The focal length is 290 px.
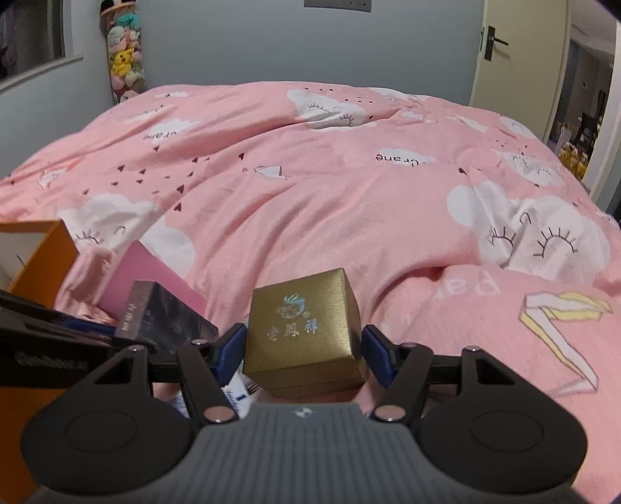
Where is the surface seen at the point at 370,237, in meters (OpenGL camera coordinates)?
(0.054, 0.020, -0.241)

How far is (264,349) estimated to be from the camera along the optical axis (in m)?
0.130

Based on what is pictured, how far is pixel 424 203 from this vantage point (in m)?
0.259

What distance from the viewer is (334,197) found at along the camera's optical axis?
296 mm

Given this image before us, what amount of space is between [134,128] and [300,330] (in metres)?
0.711

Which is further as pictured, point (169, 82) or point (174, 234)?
point (169, 82)

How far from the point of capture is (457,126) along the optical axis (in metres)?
0.781

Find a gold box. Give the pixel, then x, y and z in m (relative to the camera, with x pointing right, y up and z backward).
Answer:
(305, 330), at (0.000, -0.032, -0.131)

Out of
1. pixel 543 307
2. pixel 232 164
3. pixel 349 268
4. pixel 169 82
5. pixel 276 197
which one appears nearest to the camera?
pixel 543 307

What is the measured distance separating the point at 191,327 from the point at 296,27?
197.1cm

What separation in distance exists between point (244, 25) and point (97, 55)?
1.088m

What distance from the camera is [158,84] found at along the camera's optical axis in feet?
5.486

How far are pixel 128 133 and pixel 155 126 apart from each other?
0.233 feet

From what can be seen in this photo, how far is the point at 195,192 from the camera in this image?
369mm

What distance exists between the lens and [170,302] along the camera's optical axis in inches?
7.92

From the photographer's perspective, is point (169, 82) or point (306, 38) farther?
point (169, 82)

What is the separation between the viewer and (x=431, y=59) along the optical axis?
144.6cm

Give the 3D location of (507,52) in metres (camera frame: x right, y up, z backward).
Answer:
(1.345, 1.397, -1.196)
